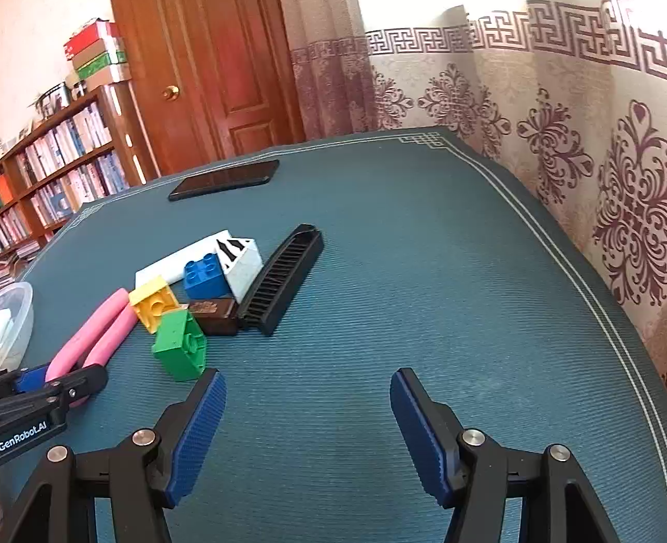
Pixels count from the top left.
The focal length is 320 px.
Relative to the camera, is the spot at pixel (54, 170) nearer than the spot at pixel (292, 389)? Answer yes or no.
no

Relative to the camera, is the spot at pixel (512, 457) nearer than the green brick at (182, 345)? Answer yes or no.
yes

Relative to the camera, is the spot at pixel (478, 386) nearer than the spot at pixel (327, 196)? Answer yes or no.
yes

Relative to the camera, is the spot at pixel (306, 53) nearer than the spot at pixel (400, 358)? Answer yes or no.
no

